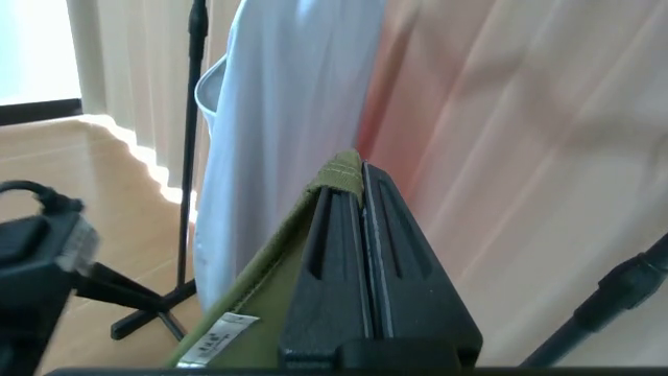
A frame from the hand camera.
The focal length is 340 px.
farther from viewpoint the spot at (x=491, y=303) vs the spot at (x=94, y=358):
spot at (x=94, y=358)
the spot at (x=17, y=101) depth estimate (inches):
53.7
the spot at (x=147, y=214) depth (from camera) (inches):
43.9
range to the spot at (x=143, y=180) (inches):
48.5
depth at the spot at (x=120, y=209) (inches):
43.5
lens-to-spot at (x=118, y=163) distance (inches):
49.6
